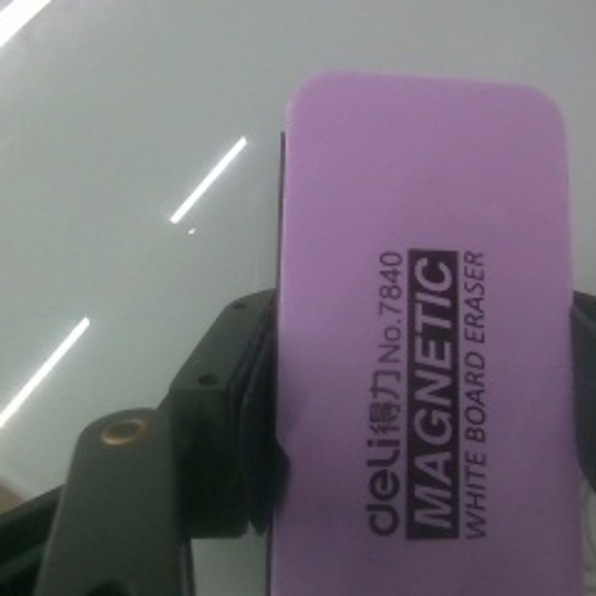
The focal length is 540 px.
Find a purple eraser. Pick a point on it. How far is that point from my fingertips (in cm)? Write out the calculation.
Where the fingertips would meet: at (411, 334), depth: about 11.4 cm
Purple eraser: at (428, 507), depth: about 7.4 cm
Ahead = object depth - fingertip depth = 7.4 - 11.4 = -4.0 cm
Right of the fingertips: about -0.1 cm
Down from the fingertips: about 2.2 cm
Total distance = sqrt(ahead^2 + right^2 + down^2) = sqrt((-4.0)^2 + (-0.1)^2 + 2.2^2) = 4.6 cm
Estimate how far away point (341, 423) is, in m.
0.075
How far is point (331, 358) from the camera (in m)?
0.076
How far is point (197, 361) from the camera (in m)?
0.072
